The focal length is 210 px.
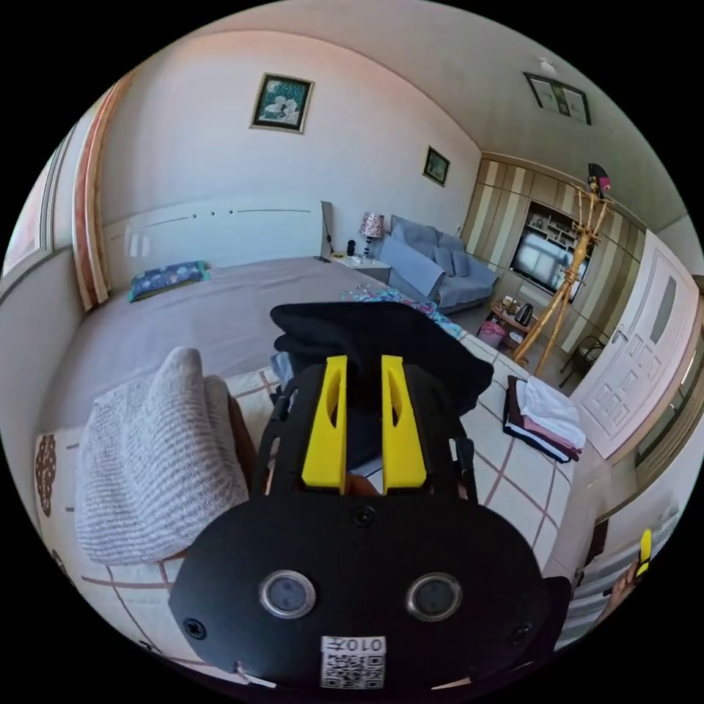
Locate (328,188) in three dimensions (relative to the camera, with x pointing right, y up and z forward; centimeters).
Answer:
(-23.6, 155.9, 148.5)

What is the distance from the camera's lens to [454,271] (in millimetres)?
2674

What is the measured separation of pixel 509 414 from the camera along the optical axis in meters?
0.518

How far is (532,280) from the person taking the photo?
244.9 centimetres

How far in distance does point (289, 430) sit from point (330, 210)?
83.37 inches

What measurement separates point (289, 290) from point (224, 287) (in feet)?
1.313

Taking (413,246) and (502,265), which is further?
(502,265)

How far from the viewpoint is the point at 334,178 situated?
1.452 m

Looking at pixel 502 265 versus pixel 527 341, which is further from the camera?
pixel 502 265

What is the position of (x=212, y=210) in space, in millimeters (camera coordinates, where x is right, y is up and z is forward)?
(-1061, 1105, 1067)

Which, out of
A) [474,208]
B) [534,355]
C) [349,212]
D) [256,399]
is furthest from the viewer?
[474,208]

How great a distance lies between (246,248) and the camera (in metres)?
1.383

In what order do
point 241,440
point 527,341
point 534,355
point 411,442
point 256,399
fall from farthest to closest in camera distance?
point 534,355 > point 527,341 > point 256,399 > point 241,440 > point 411,442

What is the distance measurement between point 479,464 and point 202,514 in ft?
1.854

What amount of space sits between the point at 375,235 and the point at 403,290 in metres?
0.643

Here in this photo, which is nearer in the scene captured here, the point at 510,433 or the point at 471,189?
the point at 510,433

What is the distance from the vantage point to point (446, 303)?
1983mm

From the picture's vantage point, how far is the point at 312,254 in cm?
176.4

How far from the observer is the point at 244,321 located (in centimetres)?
77.2

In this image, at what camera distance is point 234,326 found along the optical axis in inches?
28.89

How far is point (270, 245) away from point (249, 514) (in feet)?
6.187

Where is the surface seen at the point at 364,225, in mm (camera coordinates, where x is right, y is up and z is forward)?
(96, 1374, 1857)
